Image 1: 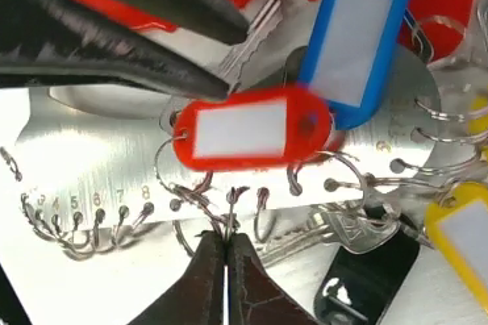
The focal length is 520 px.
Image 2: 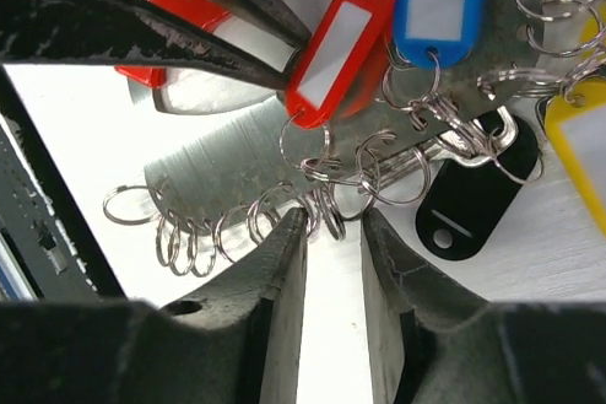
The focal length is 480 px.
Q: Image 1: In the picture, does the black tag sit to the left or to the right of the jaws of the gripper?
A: right
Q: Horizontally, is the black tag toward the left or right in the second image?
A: right
